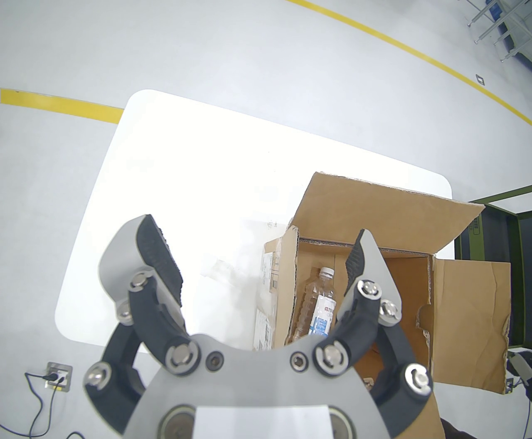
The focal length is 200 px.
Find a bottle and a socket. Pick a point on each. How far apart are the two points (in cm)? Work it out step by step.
Bottle: at (314, 319), depth ≈ 39.9 cm
Socket: at (63, 371), depth ≈ 80.0 cm
Difference across the image ≈ 110.4 cm
Depth difference = 80.0 - 39.9 = 40.1 cm
Distance = √(difference across the image² + depth difference²) = √(110.4² + 40.1²) = 117.5 cm
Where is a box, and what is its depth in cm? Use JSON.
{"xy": [455, 304], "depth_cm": 33.9}
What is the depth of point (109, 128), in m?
1.053
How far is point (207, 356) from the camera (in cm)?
6.0
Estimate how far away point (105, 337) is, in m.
0.376
